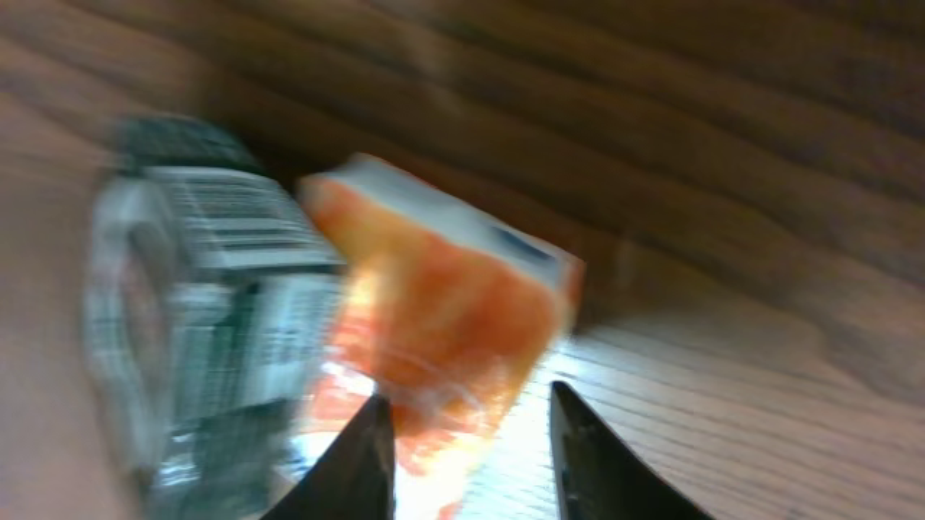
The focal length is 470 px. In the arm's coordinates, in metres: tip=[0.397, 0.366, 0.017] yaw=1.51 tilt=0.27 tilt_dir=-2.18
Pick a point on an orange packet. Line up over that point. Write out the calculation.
Orange packet: at (440, 312)
Where the gripper would land: (457, 430)
Offset right in the picture ~ -0.003 m
Offset up in the picture ~ 0.027 m
Picture right, in the arm's axes = (cos(yaw), sin(yaw)) = (cos(1.51), sin(1.51)) = (0.061, 0.998)
Picture up, in the arm's axes = (-sin(yaw), cos(yaw)) = (-0.998, 0.061)
Move = offset right * picture right + offset up * picture up = -0.003 * (0.061, 0.998) + 0.027 * (-0.998, 0.061) = (-0.027, -0.001) m
New position = tip + move = (0.397, 0.366) + (-0.027, -0.001) = (0.370, 0.365) m
Distance to move = sqrt((-0.027)**2 + (-0.001)**2) = 0.027 m
Already lined up (within 0.02 m)? 0.027 >= 0.02, so no
